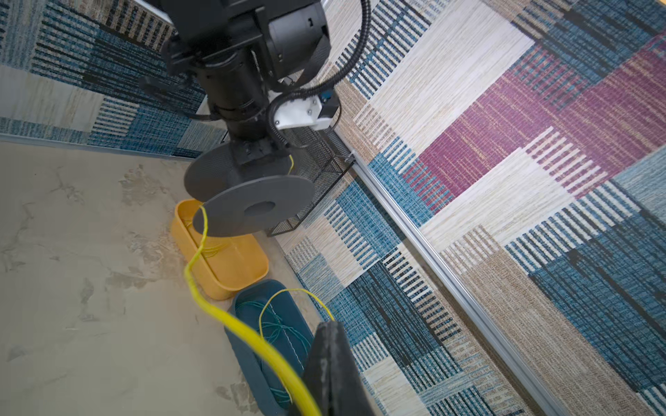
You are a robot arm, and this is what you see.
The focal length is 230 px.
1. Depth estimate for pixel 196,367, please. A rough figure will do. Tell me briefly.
In this image, the depth of pixel 196,367 is roughly 0.42 metres.
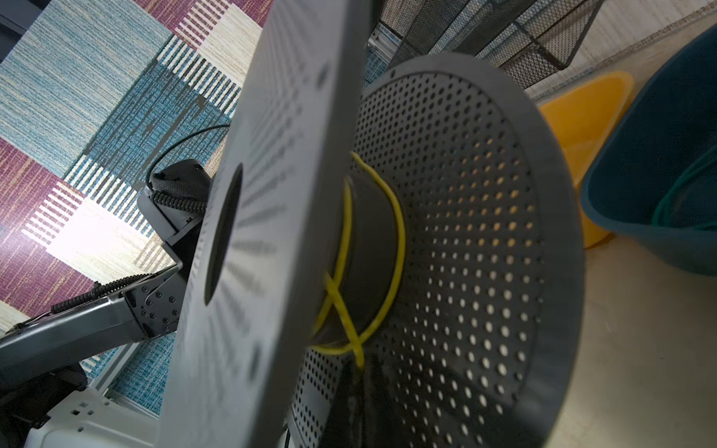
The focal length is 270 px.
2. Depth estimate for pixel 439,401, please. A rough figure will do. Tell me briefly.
In this image, the depth of pixel 439,401 is roughly 0.09 metres.
